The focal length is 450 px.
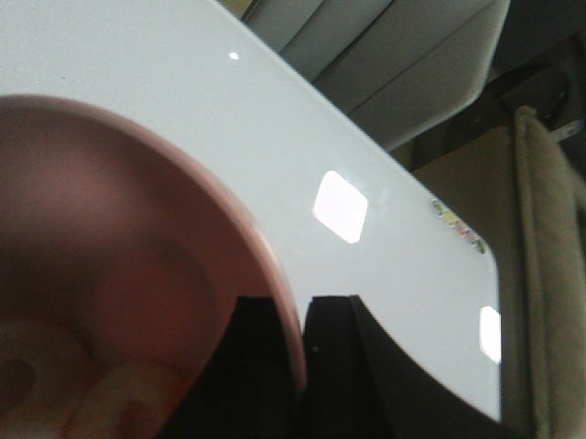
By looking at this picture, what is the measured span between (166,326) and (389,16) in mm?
943

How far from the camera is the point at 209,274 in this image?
0.155 meters

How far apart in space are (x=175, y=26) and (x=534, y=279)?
3.052 feet

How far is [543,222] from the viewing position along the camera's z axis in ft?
3.739

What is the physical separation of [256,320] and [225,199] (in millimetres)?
30

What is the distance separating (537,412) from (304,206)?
2.300 ft

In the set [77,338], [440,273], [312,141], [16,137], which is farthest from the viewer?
[440,273]

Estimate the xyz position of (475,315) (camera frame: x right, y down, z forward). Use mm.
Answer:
(266, 153, 652)

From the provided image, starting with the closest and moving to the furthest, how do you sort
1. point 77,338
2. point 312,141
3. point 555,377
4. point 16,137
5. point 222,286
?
point 16,137, point 222,286, point 77,338, point 312,141, point 555,377

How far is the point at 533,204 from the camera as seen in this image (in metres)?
1.196

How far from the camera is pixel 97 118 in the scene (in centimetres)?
12.4

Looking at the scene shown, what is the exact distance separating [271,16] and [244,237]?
2.852 ft

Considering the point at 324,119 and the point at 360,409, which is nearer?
the point at 360,409

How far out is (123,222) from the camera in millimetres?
157

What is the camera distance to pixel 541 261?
1.066 meters

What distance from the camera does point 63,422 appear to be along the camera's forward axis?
159mm

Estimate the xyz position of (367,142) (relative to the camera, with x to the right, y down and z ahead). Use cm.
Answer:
(10.9, -9.4, 63.9)

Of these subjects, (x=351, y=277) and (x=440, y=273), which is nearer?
(x=351, y=277)

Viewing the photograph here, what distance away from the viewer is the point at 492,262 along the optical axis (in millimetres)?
742

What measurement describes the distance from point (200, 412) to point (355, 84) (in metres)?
1.032

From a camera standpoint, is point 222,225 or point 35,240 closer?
point 222,225

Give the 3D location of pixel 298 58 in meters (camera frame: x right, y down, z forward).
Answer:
(0.019, -0.340, 1.020)

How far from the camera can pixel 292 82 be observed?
23.02 inches
